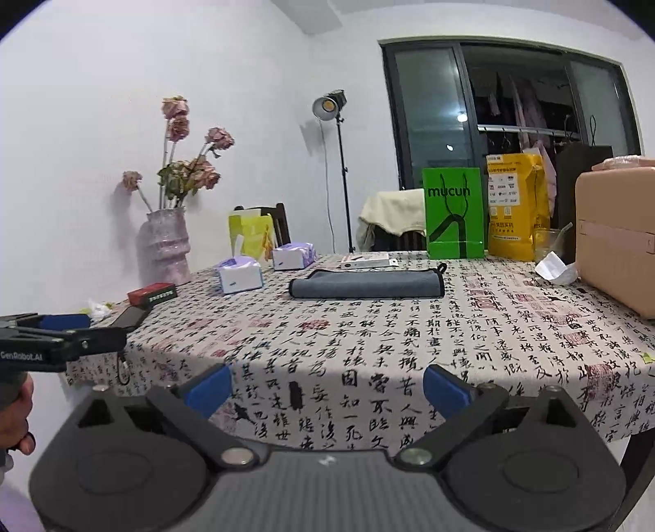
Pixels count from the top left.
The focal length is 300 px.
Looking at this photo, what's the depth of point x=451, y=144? 205.2 centimetres
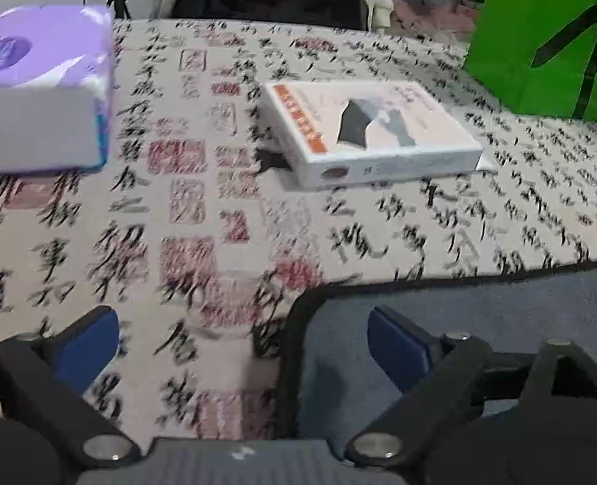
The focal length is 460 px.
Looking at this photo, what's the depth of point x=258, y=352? 18.7 centimetres
